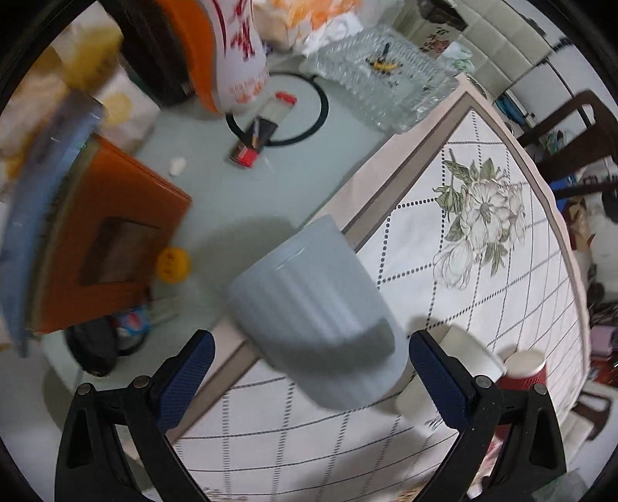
The camera's distance to the spot at (x=328, y=113) comes out to 214 mm.
The z-distance from the camera to the spot at (x=319, y=265) is 126 mm.
The tablecloth at (x=444, y=270) has a depth from the camera of 221 mm.
The depth at the spot at (x=218, y=449) is 200 mm.
The distance between the lens and the spot at (x=206, y=134) is 202 mm.
The difference in camera distance, the spot at (x=241, y=430) minus the spot at (x=136, y=196), is 91 mm.
As the crow flies, the tablecloth at (x=444, y=270) to the spot at (x=241, y=430) is 278 mm.
